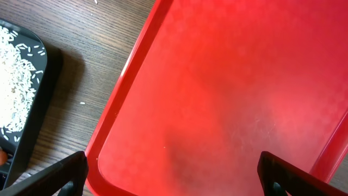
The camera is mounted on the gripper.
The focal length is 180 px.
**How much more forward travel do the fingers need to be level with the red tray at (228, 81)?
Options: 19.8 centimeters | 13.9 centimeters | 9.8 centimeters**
13.9 centimeters

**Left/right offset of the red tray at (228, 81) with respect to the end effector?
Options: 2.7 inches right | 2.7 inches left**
2.7 inches right

